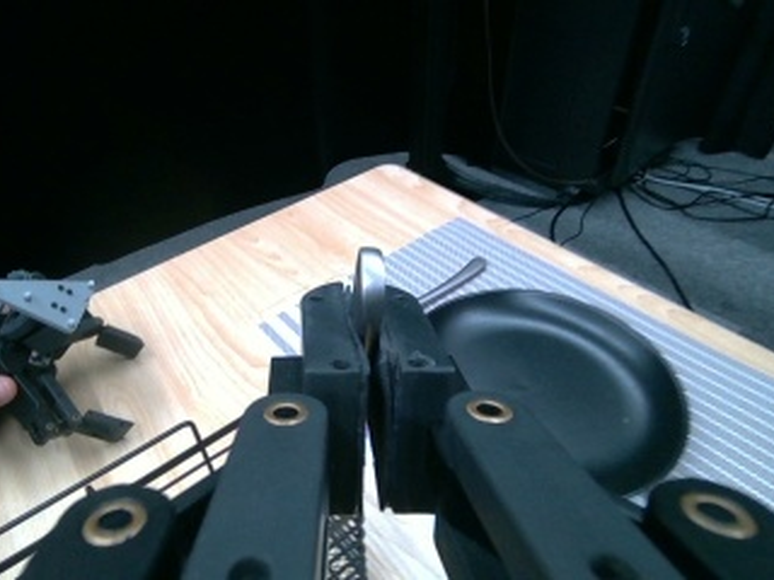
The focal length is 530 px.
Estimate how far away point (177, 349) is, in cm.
50.9
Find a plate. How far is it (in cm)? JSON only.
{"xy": [572, 373], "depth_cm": 43.0}
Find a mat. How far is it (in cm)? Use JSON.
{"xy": [767, 436], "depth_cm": 38.2}
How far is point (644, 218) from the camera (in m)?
1.62
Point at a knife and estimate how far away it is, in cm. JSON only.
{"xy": [453, 281], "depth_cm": 53.3}
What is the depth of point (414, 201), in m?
0.66
